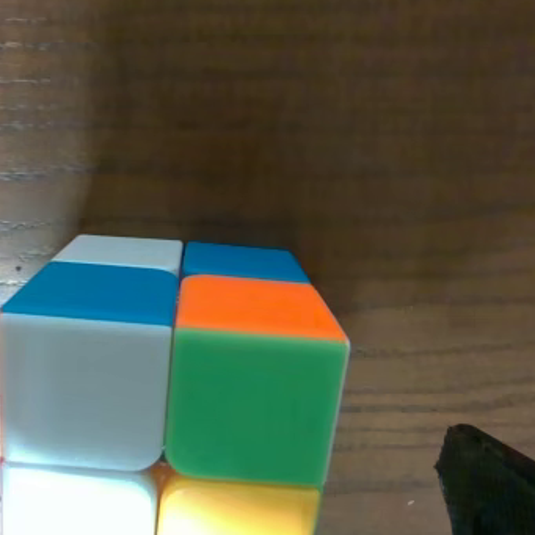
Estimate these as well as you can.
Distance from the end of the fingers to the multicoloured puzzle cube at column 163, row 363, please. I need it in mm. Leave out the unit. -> 32
